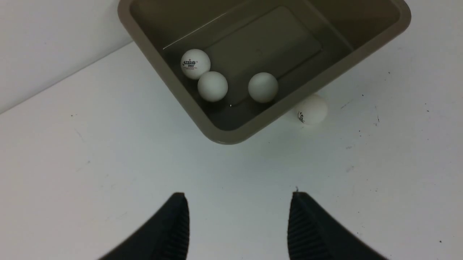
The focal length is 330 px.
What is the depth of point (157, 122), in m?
0.429
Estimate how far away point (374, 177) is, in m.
0.426
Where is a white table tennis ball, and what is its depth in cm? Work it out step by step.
Pixel: (195, 63)
Endpoints: (183, 72), (206, 54)
Size in the image = sqrt((206 - 183)^2 + (72 - 54)^2) = 29 px
Physical size ≈ 3.9 cm
Distance = focal length * physical size / size in the image = 330 * 3.9 / 29 = 44.4 cm
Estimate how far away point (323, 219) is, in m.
0.095
